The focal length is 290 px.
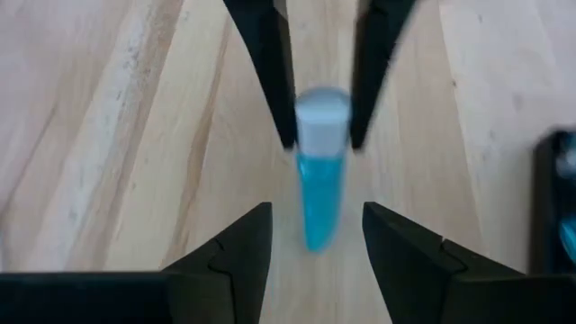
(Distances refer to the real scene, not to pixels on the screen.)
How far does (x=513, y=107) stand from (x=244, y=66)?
0.214 m

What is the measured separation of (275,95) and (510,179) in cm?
18.8

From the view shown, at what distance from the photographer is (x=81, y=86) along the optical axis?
0.222m

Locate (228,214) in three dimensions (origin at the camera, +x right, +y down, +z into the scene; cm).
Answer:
(-3.9, 3.3, 18.7)

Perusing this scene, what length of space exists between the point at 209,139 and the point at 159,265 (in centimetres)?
8.8

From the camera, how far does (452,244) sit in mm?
70

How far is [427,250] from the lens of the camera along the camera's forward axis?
6.7 centimetres

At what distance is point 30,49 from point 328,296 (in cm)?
29.8

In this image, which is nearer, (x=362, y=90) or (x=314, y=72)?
(x=362, y=90)

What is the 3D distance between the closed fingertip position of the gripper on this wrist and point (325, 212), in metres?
0.032

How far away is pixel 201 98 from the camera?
221 mm

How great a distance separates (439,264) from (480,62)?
0.245 meters

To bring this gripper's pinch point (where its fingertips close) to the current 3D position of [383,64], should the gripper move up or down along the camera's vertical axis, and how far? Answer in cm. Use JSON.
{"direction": "up", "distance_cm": 5.2}

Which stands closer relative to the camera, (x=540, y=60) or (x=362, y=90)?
(x=362, y=90)

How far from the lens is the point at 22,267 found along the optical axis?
6.74 inches

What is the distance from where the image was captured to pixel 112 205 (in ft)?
0.614

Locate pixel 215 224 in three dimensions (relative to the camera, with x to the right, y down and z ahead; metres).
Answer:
(-0.047, 0.039, 0.184)

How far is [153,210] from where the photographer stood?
0.187 meters

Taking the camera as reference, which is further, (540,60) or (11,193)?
(540,60)

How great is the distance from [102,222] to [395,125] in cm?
21.1

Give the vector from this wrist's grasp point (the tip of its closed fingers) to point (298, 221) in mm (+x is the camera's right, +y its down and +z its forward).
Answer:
(-5, 19, 77)

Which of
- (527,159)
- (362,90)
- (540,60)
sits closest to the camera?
(362,90)

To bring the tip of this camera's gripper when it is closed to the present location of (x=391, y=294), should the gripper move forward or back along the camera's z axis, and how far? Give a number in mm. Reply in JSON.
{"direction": "back", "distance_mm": 26}

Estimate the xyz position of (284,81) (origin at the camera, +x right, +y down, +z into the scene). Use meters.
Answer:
(-0.002, -0.030, 0.105)

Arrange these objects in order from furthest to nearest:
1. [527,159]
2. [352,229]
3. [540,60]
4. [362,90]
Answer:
[540,60], [527,159], [352,229], [362,90]

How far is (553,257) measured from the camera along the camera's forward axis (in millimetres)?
169

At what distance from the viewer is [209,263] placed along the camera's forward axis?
0.061 meters
